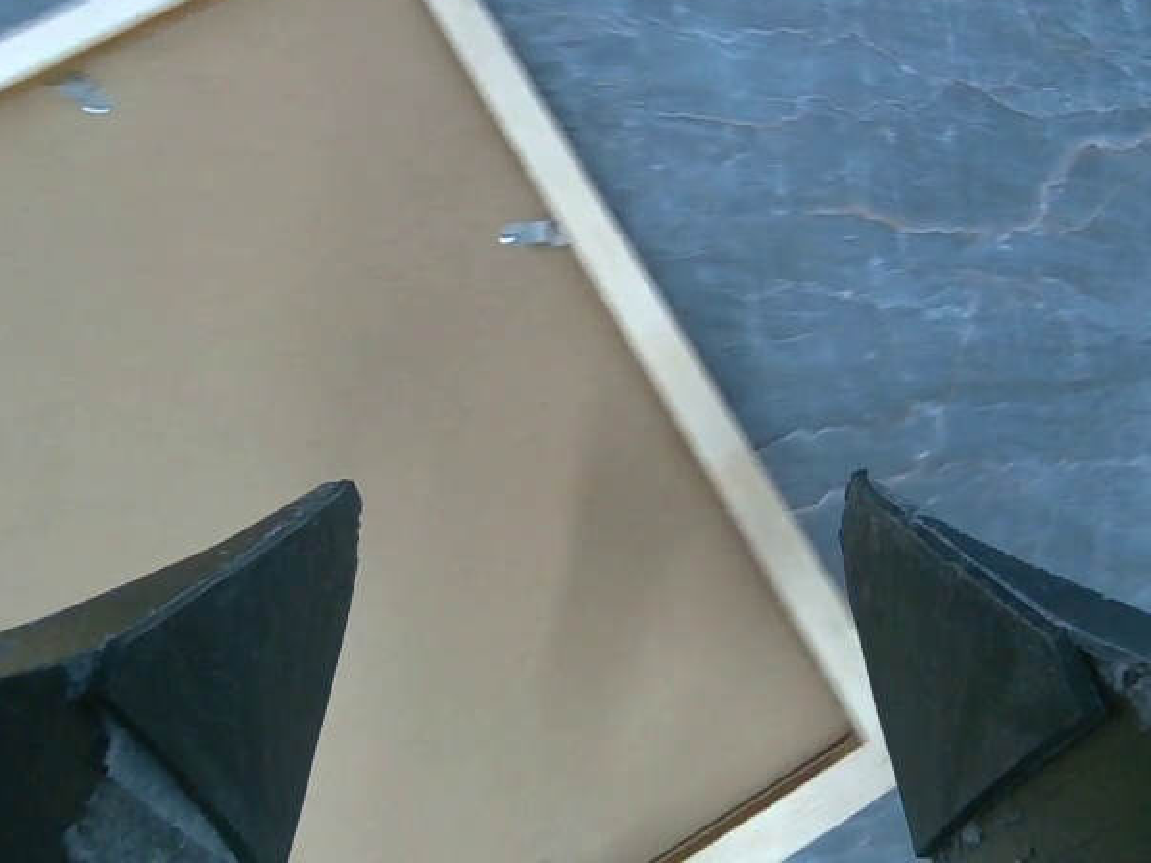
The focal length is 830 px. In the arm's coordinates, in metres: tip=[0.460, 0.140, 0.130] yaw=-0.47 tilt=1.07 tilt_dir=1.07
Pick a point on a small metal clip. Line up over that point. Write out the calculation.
Small metal clip: pixel (537, 233)
Where the gripper would land: (584, 523)
Error right in the image ≈ -0.017 m
Error up in the image ≈ 0.095 m
Image right, in the arm's axes = (cos(yaw), sin(yaw)) = (cos(-0.47), sin(-0.47)) = (0.892, -0.453)
Image up, in the arm's axes = (-sin(yaw), cos(yaw)) = (0.453, 0.892)
Move = error right × image right + error up × image up = -0.017 × (0.892, -0.453) + 0.095 × (0.453, 0.892) = (0.028, 0.092) m
Goal = tip + move = (0.460, 0.140) + (0.028, 0.092) = (0.488, 0.232) m
Distance to move = √(0.028² + 0.092²) = 0.096 m
Already lined up (within 0.02 m)? 0.096 ≥ 0.02, so no
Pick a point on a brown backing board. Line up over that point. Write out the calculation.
Brown backing board: pixel (173, 306)
Where the gripper would land: (584, 523)
Error right in the image ≈ -0.134 m
Error up in the image ≈ 0.069 m
Image right, in the arm's axes = (cos(yaw), sin(yaw)) = (cos(-0.47), sin(-0.47)) = (0.892, -0.453)
Image up, in the arm's axes = (-sin(yaw), cos(yaw)) = (0.453, 0.892)
Move = error right × image right + error up × image up = -0.134 × (0.892, -0.453) + 0.069 × (0.453, 0.892) = (-0.088, 0.122) m
Goal = tip + move = (0.460, 0.140) + (-0.088, 0.122) = (0.372, 0.262) m
Distance to move = √((-0.088)² + 0.122²) = 0.150 m
Already lined up (within 0.02 m)? 0.150 ≥ 0.02, so no
